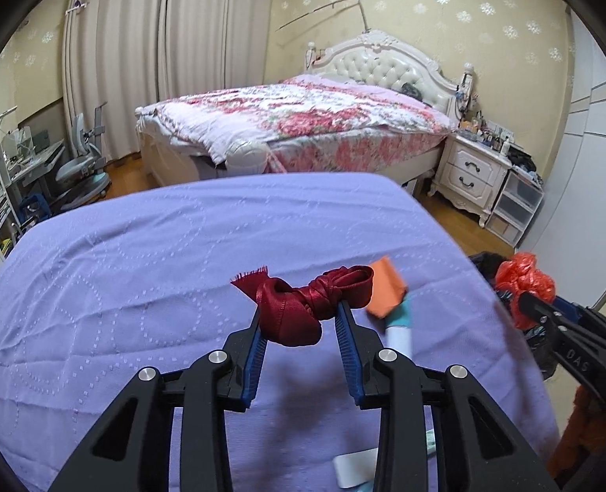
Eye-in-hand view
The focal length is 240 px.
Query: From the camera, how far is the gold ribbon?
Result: This photo doesn't show any gold ribbon.
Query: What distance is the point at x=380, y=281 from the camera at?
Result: 194 mm
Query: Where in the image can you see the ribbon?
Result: x=304, y=303
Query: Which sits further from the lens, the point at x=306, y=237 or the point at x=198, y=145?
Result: the point at x=198, y=145
